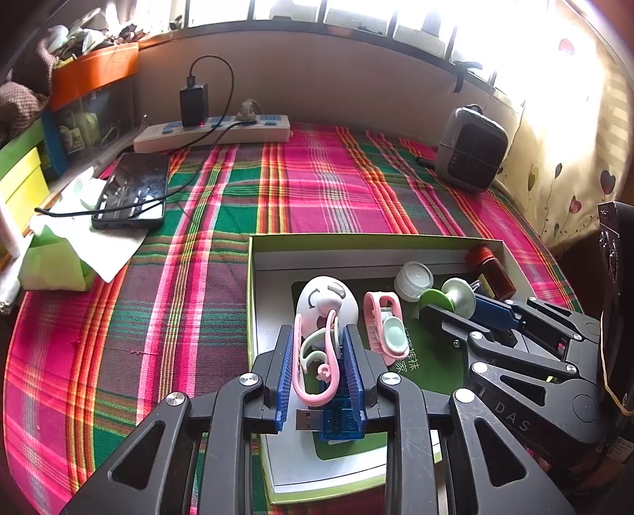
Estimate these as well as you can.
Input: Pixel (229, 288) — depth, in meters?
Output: 0.162 meters.
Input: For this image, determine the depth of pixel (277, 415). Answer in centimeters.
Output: 6.8 centimeters.
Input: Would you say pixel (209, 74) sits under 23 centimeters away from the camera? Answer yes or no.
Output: No.
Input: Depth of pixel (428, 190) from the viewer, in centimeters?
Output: 30.6 centimeters.
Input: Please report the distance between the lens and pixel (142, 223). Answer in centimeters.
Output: 17.4 centimeters.
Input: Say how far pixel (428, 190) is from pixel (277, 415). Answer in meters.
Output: 0.333 meters.
